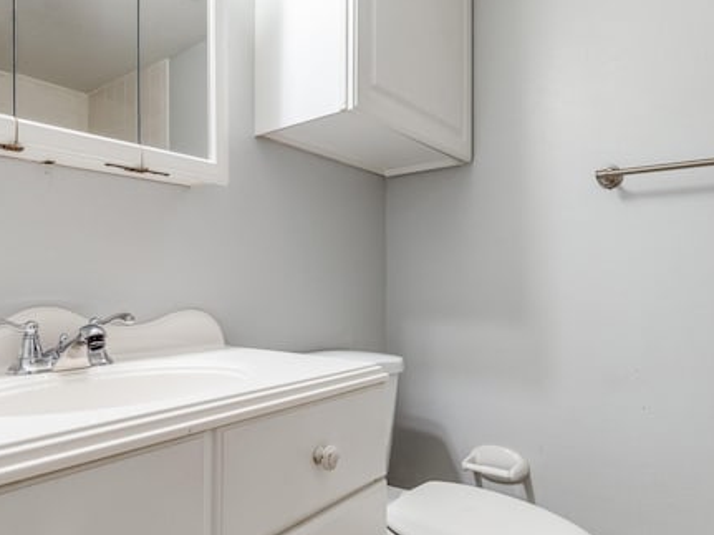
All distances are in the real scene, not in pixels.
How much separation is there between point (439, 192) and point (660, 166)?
1.97 ft

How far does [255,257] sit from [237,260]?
6cm

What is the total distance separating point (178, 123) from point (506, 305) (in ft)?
3.34

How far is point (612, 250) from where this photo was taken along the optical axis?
52.0 inches

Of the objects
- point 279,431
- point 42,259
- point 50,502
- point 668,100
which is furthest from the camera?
point 668,100

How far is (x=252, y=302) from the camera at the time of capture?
121cm

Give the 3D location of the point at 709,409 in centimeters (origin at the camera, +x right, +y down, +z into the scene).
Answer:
(83, 34, 119)

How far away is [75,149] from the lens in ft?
2.74

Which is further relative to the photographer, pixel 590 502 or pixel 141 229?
pixel 590 502

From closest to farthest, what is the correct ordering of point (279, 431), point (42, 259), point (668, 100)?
point (279, 431) < point (42, 259) < point (668, 100)

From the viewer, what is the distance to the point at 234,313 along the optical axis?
117 cm

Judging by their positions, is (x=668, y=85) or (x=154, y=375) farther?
(x=668, y=85)

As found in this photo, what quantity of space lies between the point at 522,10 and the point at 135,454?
1.53 m

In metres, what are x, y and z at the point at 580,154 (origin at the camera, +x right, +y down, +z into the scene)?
(0.61, -0.31, 1.38)

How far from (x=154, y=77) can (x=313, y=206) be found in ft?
1.79

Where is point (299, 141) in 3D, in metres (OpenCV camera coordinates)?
(-0.16, -0.33, 1.31)

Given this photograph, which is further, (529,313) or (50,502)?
(529,313)

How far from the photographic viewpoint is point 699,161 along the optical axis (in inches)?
46.9

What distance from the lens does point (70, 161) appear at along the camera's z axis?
857 millimetres

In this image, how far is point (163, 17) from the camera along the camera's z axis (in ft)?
3.35

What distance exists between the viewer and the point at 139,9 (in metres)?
1.00

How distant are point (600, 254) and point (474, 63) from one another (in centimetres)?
69

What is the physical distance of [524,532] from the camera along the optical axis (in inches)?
40.9
